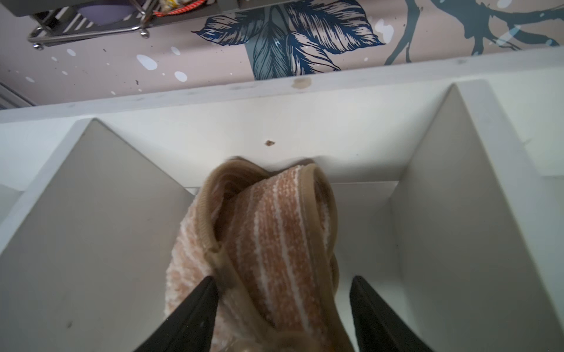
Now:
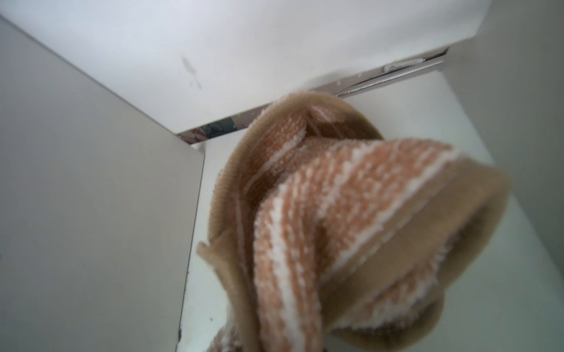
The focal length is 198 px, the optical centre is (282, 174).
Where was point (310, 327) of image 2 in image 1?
moved
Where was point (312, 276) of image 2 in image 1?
moved
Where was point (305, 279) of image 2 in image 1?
moved
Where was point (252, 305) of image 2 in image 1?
on the gripper
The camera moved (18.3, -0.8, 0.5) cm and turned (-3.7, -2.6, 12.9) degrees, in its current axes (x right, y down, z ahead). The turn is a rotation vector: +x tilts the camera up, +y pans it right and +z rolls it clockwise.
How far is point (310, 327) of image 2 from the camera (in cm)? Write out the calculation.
Same point in image 1: it moved, so can't triangulate
Depth by eye ≈ 5.9 cm
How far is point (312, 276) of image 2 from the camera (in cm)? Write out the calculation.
Same point in image 1: it moved, so can't triangulate
Depth by eye ≈ 4.9 cm
